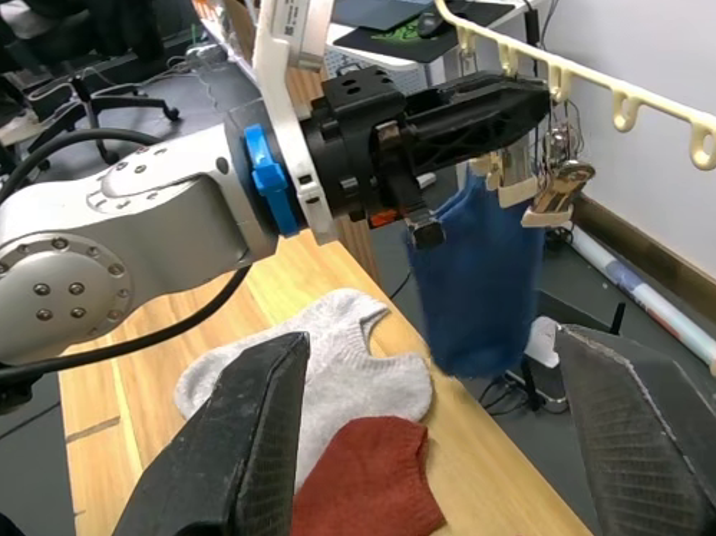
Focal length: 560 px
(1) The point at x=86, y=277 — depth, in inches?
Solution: I'd estimate 8.9 in.
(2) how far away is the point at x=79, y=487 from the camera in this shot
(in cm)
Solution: I'd estimate 42.4 cm.
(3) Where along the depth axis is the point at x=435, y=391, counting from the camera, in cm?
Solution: Depth: 42.4 cm.
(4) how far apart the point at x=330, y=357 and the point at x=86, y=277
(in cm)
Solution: Around 26.4 cm, point to point.
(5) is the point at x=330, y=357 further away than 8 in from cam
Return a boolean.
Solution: True
